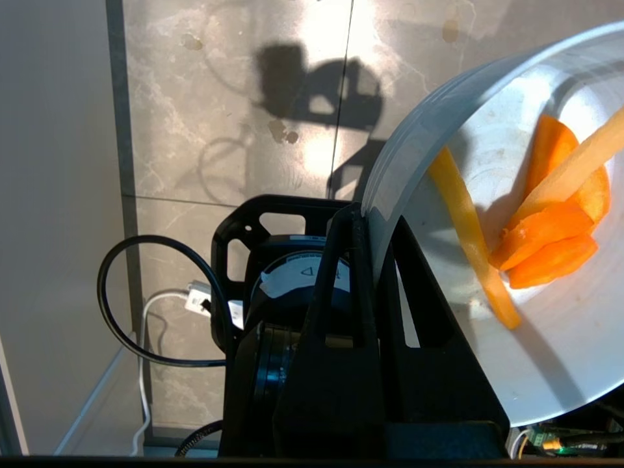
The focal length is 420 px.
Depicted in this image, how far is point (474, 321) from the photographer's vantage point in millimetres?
217

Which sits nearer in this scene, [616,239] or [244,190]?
[616,239]

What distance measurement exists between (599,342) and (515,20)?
24.79 inches

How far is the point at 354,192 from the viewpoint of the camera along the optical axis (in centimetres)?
79.0

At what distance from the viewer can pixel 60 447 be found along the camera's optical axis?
56.7cm

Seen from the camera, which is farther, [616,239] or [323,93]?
[323,93]

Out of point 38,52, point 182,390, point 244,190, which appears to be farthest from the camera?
point 182,390

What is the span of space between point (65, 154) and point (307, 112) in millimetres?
368

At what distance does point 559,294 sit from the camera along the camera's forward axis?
21.2 cm

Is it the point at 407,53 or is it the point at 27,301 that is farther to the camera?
the point at 407,53

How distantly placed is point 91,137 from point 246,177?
0.865ft

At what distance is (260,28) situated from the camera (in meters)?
0.667

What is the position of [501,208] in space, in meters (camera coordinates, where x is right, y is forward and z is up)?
(0.090, 0.198, 0.012)

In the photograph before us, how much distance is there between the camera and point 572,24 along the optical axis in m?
0.658

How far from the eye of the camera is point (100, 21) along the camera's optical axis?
58.2cm

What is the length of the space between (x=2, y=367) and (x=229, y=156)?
456mm

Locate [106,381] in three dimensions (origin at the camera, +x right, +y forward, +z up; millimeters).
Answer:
(-331, 691, -238)

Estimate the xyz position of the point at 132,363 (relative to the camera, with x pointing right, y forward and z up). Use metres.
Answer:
(-0.334, 0.800, -0.241)

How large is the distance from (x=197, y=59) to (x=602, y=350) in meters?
0.681

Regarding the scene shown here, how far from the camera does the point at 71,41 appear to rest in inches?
20.31

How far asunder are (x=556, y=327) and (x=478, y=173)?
90 millimetres

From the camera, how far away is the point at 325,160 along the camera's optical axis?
2.508 ft

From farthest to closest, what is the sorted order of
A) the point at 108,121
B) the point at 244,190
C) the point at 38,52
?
the point at 244,190, the point at 108,121, the point at 38,52
